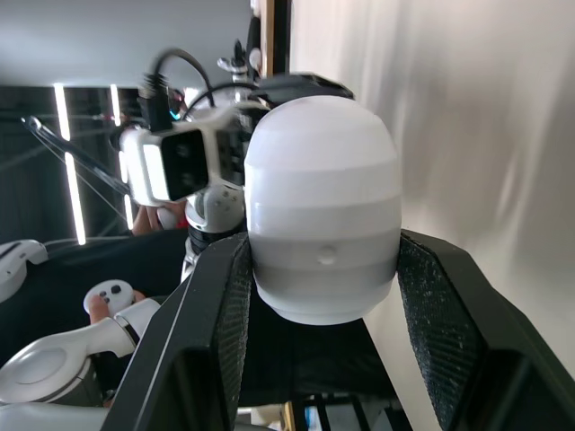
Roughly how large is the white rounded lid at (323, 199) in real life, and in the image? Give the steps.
Physical span ~ 6.4 cm
Opposite edges: (323, 95), (323, 325)
Span in the image = 325 - 95 = 230 px
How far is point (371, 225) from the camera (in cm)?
8.6
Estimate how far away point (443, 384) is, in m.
0.067
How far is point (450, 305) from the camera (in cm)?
6.5
